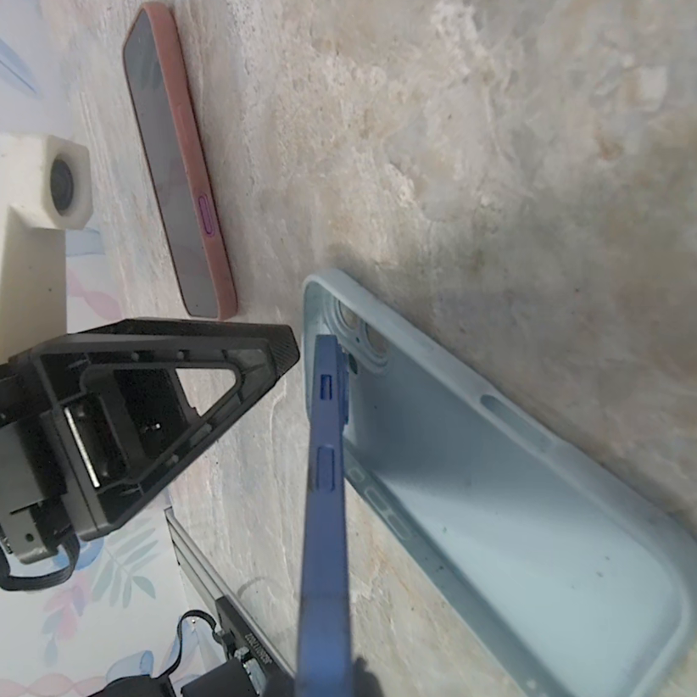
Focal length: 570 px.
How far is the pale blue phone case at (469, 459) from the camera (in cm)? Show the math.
True span ≈ 15.3 cm
Endpoints: (308, 279), (664, 677)
Span in the image = √((664 - 308)² + (677 - 279)²) = 534 px
Distance = focal length · true span / span in the image = 570 · 15.3 / 534 = 16.3 cm
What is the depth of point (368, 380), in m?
0.209
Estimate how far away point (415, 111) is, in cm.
15.3
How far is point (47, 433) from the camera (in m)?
0.194
